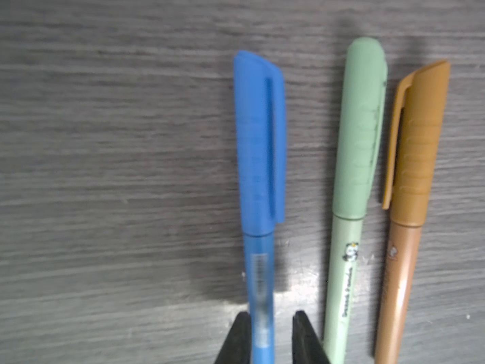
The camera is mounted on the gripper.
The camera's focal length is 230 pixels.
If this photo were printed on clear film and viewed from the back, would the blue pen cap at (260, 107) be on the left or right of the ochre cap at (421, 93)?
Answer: right
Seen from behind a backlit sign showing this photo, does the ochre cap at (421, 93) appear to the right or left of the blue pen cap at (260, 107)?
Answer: left
